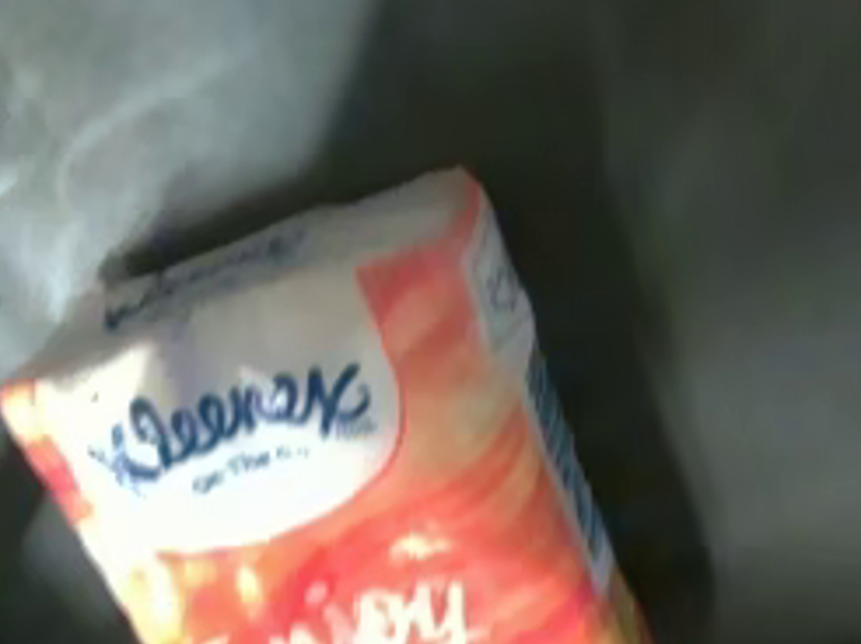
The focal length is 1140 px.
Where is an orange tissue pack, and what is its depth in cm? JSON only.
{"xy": [288, 425], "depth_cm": 11.2}
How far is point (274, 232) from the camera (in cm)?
12.5
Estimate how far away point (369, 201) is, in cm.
12.5
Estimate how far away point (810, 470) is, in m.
0.138
